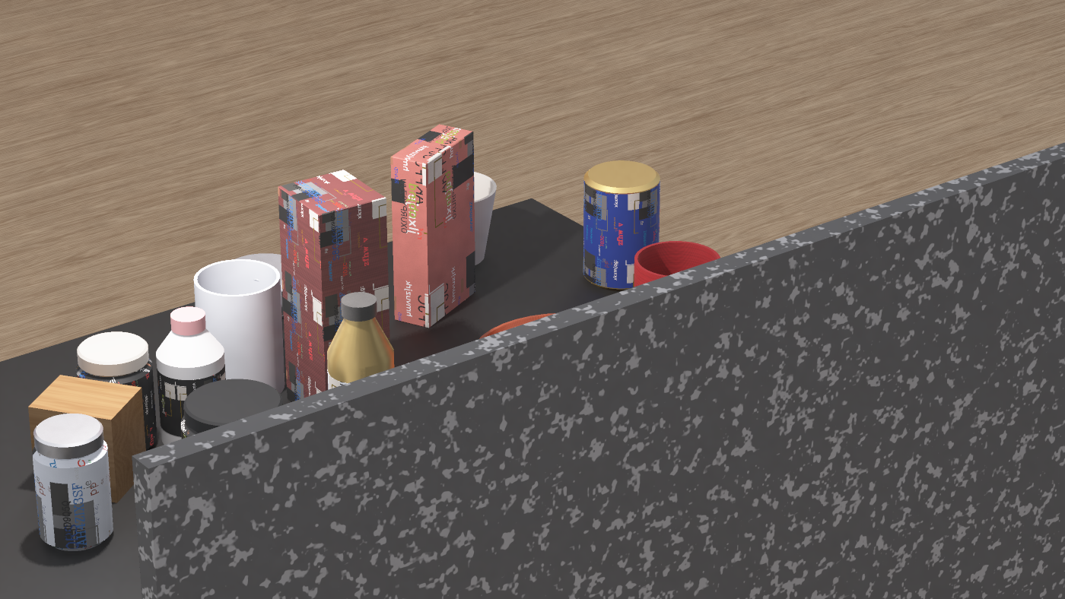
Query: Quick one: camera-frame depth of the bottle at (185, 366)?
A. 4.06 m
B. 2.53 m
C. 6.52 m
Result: B. 2.53 m
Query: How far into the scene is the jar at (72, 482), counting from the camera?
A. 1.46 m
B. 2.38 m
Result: B. 2.38 m
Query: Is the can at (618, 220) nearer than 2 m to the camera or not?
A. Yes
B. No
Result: B. No
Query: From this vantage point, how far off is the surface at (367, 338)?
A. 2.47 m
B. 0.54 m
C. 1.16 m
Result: A. 2.47 m
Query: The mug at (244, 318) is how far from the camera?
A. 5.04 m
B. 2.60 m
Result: B. 2.60 m
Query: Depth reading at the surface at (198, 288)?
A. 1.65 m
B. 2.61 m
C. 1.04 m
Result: B. 2.61 m
